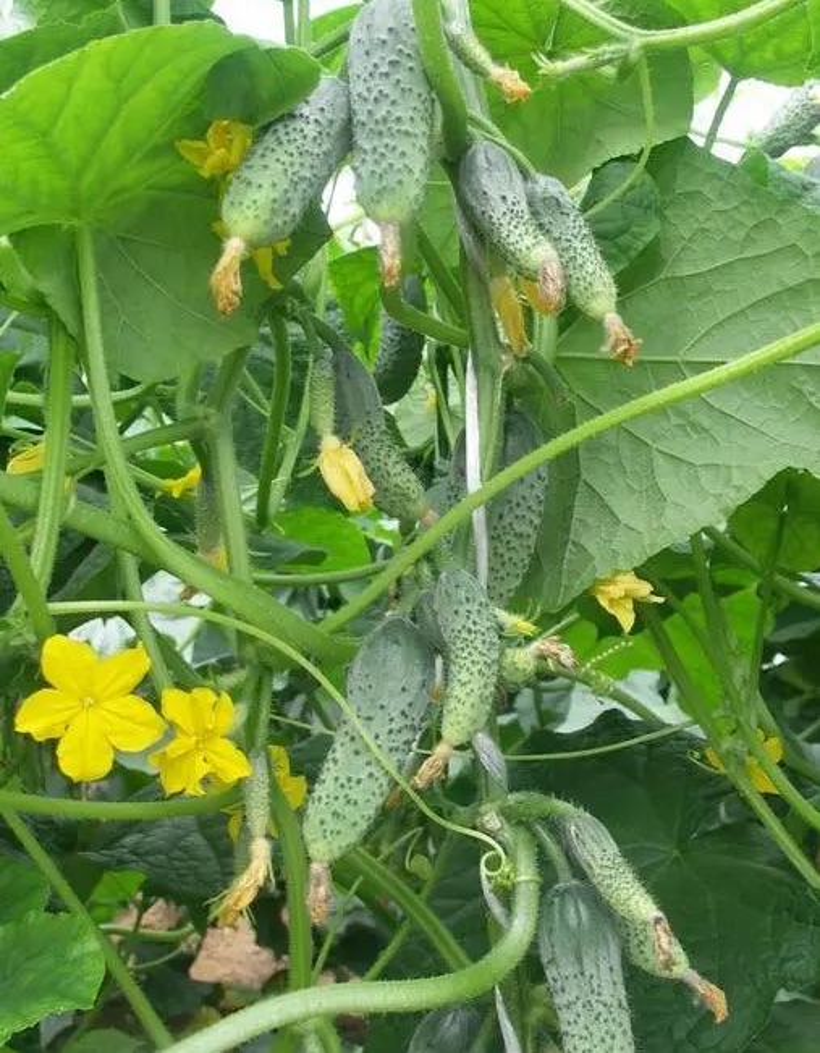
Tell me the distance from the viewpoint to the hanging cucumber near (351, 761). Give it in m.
approximately 0.727 m

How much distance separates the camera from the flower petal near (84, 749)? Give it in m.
approximately 0.771 m

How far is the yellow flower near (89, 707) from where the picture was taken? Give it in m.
approximately 0.774 m

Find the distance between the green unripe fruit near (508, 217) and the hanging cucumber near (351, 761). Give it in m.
approximately 0.181 m

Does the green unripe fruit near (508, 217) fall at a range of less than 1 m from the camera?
yes

